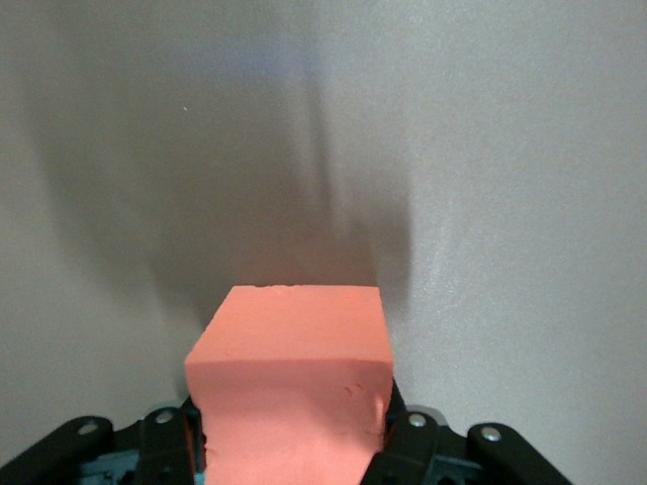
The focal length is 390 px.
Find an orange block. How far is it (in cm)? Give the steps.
Position in the image: (288, 368)
Edges: (188, 385), (391, 385)
Apparent span = 391 − 188 = 203 px
Real span ≈ 5.8 cm
Distance = focal length × real span / apparent span = 390 × 5.8 / 203 = 11.1 cm
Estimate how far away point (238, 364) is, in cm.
10.9
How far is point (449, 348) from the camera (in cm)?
17.3
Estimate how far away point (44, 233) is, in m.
0.166
